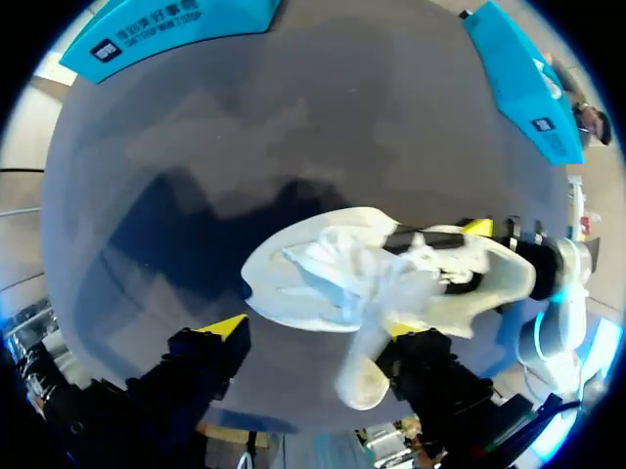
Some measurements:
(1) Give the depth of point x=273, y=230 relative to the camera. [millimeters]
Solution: 203 mm
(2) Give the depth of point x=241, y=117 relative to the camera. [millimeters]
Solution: 182 mm
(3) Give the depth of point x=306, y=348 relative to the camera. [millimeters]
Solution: 227 mm
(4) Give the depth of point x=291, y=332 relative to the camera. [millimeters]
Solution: 222 mm
